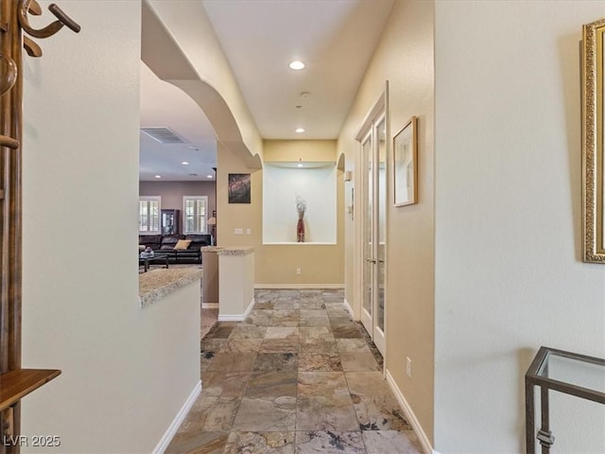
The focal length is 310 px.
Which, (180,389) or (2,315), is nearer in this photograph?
(2,315)

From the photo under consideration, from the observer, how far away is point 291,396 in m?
2.22

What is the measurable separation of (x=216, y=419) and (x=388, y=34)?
3041 millimetres

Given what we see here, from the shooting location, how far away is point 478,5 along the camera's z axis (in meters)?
1.50

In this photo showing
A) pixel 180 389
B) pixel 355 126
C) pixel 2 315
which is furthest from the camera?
pixel 355 126

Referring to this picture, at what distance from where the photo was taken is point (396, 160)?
7.15 feet

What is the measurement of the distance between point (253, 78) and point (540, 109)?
9.24ft

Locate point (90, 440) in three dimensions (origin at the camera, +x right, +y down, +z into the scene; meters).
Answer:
(-0.74, 0.75, 1.08)

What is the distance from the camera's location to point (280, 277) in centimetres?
612

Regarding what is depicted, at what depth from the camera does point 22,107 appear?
29.0 inches

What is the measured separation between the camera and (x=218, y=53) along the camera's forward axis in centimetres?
275

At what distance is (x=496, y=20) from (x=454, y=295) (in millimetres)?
1352

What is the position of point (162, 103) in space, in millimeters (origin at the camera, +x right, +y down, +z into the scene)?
(-1905, -1674, 4172)

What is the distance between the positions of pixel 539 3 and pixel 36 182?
212 centimetres

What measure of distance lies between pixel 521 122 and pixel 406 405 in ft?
5.75

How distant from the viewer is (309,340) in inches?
131

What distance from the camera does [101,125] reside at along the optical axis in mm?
1140

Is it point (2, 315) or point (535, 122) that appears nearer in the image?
point (2, 315)

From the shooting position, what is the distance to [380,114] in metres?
2.98

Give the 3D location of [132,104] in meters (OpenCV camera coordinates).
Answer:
(-0.75, -0.54, 1.35)

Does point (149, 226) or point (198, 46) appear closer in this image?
point (198, 46)

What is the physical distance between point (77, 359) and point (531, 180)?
1.97m

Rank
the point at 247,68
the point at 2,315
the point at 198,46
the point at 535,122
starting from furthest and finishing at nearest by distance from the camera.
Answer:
1. the point at 247,68
2. the point at 198,46
3. the point at 535,122
4. the point at 2,315
